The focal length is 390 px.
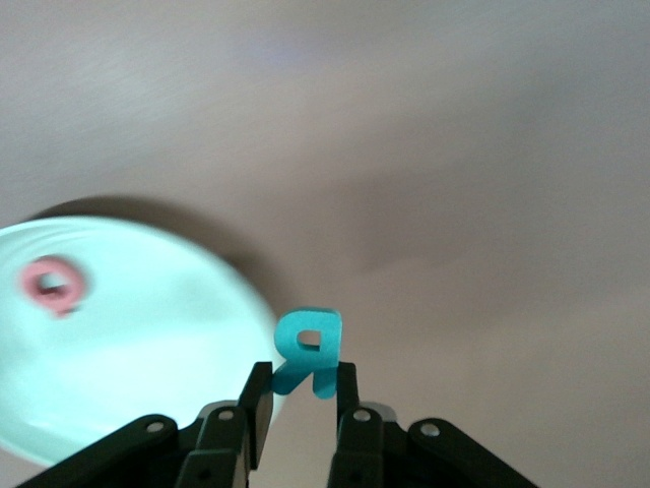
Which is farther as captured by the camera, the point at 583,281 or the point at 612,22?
the point at 583,281

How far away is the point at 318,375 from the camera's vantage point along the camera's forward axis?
0.502ft

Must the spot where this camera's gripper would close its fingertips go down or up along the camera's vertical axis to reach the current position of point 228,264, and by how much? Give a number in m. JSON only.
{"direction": "up", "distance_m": 0.052}

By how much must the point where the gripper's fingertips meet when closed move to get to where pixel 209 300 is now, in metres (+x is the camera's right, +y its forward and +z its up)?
(-0.062, 0.076, 0.030)

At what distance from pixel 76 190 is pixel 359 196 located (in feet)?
0.504

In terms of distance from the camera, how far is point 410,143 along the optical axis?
213 millimetres

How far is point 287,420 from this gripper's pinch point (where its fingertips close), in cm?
15.2

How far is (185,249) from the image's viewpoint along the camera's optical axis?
20.2 centimetres

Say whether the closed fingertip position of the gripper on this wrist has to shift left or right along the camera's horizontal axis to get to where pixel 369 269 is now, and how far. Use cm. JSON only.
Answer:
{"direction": "right", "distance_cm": 3.6}

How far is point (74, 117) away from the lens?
19.5 cm

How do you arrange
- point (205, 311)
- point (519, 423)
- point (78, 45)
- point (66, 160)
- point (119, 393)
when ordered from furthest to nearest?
point (519, 423), point (119, 393), point (205, 311), point (66, 160), point (78, 45)

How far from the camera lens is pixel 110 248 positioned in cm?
22.1

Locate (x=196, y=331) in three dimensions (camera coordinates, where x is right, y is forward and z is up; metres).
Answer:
(-0.084, 0.250, -0.053)

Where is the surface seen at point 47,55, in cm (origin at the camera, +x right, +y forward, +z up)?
(-13.1, 18.3, 9.0)

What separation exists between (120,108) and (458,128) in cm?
17.4

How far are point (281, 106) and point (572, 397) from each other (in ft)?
1.014

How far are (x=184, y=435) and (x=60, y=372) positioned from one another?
0.198 m

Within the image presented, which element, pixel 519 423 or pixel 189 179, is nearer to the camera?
pixel 189 179

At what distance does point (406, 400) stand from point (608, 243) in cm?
17.5

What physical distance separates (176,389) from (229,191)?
0.147m

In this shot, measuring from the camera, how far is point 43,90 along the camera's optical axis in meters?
0.189

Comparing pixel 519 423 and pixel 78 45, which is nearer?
pixel 78 45

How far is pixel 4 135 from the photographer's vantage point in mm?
196

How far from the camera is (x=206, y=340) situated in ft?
0.829

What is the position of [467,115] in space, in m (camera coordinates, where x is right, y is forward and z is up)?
(0.074, 0.208, 0.070)

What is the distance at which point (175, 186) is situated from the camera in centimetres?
21.3

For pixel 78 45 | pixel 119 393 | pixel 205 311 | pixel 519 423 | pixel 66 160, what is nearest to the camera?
pixel 78 45
